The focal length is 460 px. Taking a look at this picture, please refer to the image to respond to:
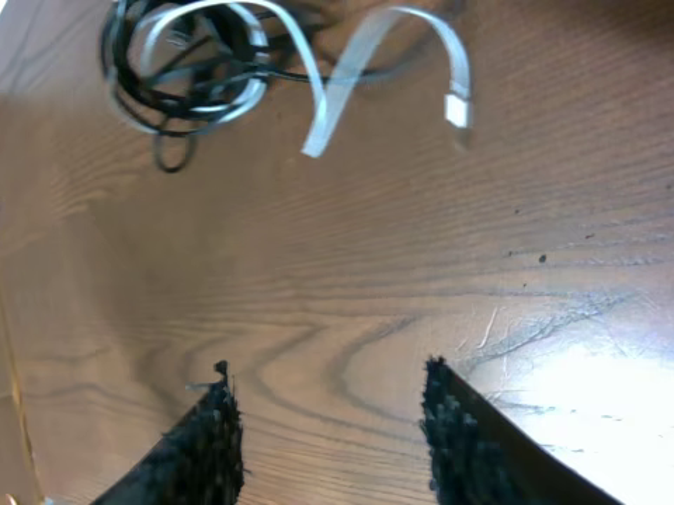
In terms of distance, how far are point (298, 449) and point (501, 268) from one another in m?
0.23

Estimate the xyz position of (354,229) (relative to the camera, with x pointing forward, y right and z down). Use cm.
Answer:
(31.1, 1.2, -1.6)

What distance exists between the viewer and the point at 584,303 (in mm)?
231

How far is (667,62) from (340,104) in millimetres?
175

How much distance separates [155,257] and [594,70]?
1.360 ft

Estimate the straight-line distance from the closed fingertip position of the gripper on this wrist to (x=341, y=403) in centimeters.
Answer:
25.6

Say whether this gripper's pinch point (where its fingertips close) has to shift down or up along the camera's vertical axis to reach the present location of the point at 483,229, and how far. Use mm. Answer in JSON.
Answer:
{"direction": "up", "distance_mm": 47}

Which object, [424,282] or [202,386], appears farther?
[202,386]

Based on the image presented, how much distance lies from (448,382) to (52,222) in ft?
2.30

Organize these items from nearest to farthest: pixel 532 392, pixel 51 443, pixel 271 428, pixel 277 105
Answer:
pixel 532 392, pixel 277 105, pixel 271 428, pixel 51 443

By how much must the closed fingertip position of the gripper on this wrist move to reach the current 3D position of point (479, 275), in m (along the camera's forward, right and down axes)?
(0.167, 0.085, -0.021)

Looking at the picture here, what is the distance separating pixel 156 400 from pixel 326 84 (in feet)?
1.32

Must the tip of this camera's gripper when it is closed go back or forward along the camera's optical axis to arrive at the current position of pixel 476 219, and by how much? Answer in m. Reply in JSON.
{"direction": "forward", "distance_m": 0.164}

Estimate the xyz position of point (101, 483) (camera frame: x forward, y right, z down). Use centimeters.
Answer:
(64.4, -34.2, 33.6)

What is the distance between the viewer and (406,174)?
0.923ft

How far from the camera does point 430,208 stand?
0.901 feet

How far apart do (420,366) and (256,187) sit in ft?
0.61

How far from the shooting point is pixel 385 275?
0.30m

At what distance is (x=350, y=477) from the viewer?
34.3 centimetres

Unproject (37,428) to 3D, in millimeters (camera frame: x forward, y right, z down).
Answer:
(799, -545, 321)

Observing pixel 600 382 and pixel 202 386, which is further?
pixel 202 386

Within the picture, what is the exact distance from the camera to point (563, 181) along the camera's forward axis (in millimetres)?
230

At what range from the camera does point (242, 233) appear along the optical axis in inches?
15.07

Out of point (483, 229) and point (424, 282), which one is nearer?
point (483, 229)

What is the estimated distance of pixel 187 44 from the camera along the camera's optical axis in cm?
38.0

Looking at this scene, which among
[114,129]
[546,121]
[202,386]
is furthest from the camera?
[114,129]

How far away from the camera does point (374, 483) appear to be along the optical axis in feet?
1.08
